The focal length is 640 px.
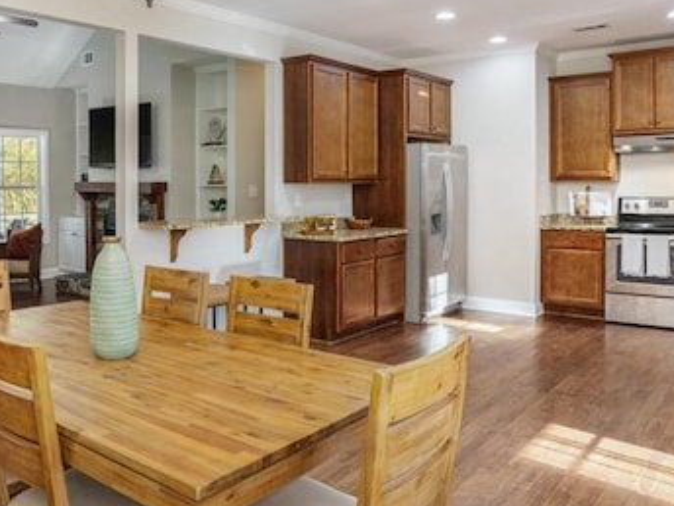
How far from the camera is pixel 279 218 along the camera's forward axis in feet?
18.1

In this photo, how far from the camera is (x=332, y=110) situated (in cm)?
555

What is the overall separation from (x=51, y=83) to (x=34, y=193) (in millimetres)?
1551

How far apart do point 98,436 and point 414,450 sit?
73cm

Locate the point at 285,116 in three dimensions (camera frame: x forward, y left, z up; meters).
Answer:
(5.44, 0.46, 1.18)

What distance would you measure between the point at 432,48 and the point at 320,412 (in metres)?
5.34

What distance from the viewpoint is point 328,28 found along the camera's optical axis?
17.9 ft

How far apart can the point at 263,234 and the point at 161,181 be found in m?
2.44

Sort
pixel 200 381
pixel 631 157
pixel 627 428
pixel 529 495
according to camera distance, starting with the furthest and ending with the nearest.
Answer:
pixel 631 157, pixel 627 428, pixel 529 495, pixel 200 381

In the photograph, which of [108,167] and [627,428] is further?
[108,167]

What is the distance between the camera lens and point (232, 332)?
2528 millimetres

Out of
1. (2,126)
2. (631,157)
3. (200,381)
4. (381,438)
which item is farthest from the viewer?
(2,126)

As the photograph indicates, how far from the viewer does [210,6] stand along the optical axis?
4596 millimetres

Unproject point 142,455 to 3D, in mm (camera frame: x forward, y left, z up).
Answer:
(1417, 429, -438)

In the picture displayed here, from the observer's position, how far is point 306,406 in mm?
1740

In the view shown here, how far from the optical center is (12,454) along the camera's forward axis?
1.61m

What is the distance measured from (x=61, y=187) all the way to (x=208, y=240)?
4.79 m

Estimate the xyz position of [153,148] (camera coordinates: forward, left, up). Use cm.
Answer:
(744, 221, 126)

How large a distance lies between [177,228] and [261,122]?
1.76 m

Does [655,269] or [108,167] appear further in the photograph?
[108,167]

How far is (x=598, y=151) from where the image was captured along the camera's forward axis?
6.49 meters

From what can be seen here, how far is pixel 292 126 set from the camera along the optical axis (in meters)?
5.43

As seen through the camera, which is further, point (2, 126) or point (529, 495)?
point (2, 126)
